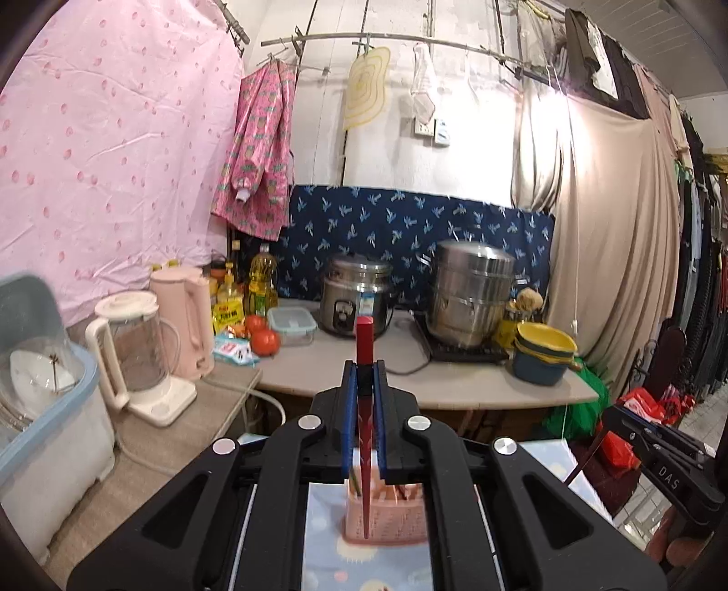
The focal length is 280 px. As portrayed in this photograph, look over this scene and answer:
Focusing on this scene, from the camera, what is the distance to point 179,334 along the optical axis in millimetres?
501

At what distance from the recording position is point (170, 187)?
2.204 ft

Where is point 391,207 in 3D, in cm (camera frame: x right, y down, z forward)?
(10.8, -35.7, 109.3)

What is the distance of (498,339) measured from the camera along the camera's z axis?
999mm

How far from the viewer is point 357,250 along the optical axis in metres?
1.159

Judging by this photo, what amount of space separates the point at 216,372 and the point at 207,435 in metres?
0.221

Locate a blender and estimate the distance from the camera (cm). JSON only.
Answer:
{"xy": [137, 355], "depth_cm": 37.9}

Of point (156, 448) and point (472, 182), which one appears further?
point (472, 182)

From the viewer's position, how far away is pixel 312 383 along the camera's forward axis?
67.4 centimetres

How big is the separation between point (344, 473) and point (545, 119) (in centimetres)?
145.4

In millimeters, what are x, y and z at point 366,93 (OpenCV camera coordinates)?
(8, -765, 862)

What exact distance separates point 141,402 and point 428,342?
82.3 cm

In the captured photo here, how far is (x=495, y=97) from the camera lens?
1.025 meters

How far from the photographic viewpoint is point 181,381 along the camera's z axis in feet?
1.620

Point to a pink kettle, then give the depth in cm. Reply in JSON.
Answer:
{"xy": [187, 318], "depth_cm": 50.7}

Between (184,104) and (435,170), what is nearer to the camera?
(184,104)

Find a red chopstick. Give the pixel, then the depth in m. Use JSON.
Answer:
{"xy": [364, 346], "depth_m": 0.112}

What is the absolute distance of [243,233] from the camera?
3.646 feet

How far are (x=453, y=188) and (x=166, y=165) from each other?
115.2 centimetres

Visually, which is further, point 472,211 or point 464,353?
point 472,211

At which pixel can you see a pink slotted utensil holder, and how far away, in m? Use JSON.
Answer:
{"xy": [387, 516], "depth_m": 0.272}

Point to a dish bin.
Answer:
(41, 396)
